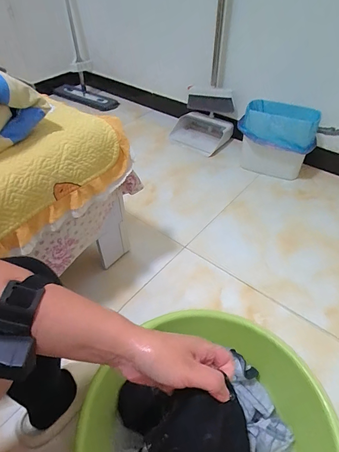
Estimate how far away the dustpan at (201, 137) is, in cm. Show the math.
Opposite edges: (178, 119), (227, 142)
True span: about 27.7 cm
Span in the image = sqrt((227 - 178)^2 + (142 - 119)^2) = 54 px
Focal length: about 310 px
Distance = focal length * true span / span in the image = 310 * 27.7 / 54 = 159.0 cm
